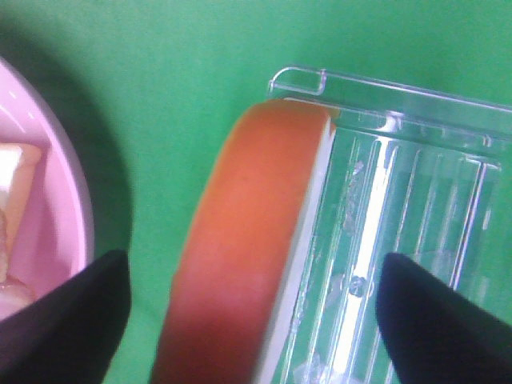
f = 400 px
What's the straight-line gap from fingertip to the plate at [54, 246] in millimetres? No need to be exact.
130 millimetres
